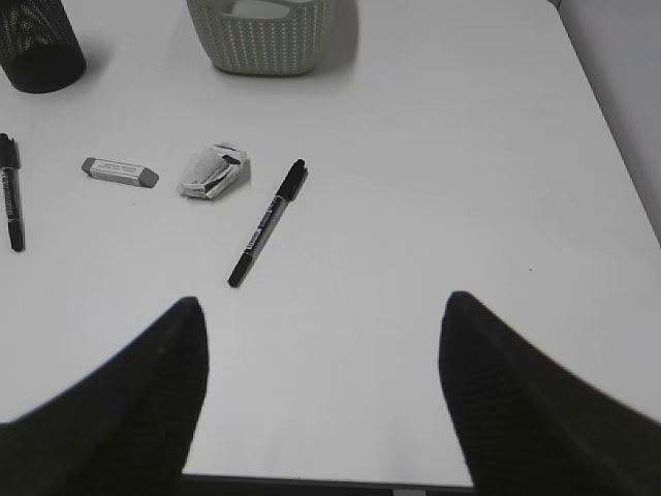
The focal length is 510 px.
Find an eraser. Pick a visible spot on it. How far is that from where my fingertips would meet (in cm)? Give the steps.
Where the fingertips would meet: pixel (327, 335), depth ≈ 12.1 cm
Eraser: pixel (101, 169), depth ≈ 44.9 cm
Ahead = object depth − fingertip depth = 44.9 − 12.1 = 32.8 cm
Right of the fingertips ≈ -20.2 cm
Down from the fingertips ≈ -7.7 cm
Total distance = √(ahead² + right² + down²) = √(32.8² + (-20.2)² + (-7.7)²) = 39.3 cm
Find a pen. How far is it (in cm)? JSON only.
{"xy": [285, 195], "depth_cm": 43.8}
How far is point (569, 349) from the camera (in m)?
0.37
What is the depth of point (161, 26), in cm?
60.1
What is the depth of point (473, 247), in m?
0.42
